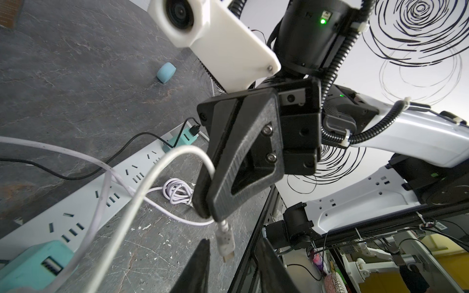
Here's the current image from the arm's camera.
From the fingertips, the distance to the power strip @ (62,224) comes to 6 inches.
